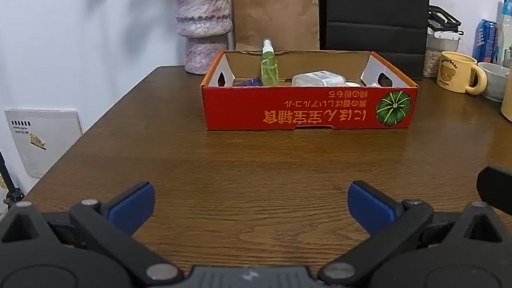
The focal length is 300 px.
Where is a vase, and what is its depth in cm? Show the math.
Position in the image: (203, 17)
Endpoints: (177, 25), (231, 21)
Size in the image = √((231 - 177)² + (25 - 21)²) = 54 px
Real size ≈ 12.6 cm
Distance from the camera = focal length · real size / size in the image = 300 · 12.6 / 54 = 70.0 cm
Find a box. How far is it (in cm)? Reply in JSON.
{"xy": [233, 106], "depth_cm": 43.6}
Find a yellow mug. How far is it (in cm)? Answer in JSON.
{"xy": [458, 68], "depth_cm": 57.0}
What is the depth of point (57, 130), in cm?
95.0
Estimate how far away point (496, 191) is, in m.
0.103
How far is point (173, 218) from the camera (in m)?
0.287
